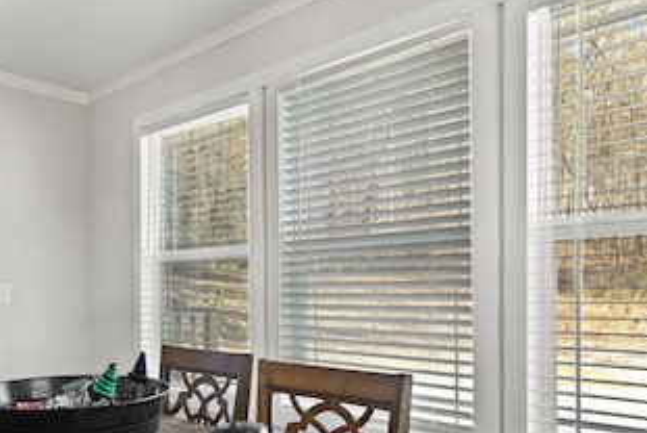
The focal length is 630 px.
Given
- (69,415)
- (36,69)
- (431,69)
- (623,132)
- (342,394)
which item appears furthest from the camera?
(36,69)

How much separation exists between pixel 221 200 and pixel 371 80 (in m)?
1.03

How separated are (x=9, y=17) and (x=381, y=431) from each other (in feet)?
8.18

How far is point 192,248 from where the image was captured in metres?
3.33

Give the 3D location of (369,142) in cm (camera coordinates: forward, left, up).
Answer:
(258, -17, 28)

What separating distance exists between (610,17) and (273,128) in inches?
54.4

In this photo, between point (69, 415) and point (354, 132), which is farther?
point (354, 132)

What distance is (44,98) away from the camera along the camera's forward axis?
3838 mm

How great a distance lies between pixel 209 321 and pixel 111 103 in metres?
1.59

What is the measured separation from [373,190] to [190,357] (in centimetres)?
97

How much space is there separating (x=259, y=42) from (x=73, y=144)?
162 cm

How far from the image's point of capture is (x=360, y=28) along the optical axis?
262 cm

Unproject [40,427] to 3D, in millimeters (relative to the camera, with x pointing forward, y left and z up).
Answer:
(1087, 527, -391)

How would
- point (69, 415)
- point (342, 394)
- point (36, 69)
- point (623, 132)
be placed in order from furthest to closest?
point (36, 69)
point (623, 132)
point (342, 394)
point (69, 415)

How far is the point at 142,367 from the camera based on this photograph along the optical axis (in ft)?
4.87

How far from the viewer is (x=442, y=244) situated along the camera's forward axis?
91.5 inches

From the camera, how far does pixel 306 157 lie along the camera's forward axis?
110 inches

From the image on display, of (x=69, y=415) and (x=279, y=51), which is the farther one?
(x=279, y=51)

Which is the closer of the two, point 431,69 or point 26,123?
point 431,69

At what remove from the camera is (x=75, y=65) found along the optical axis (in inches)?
141

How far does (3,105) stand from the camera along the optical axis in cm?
362

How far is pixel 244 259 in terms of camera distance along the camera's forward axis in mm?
3044

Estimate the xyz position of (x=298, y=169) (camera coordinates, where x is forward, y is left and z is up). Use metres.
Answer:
(2.82, 0.12, 0.19)
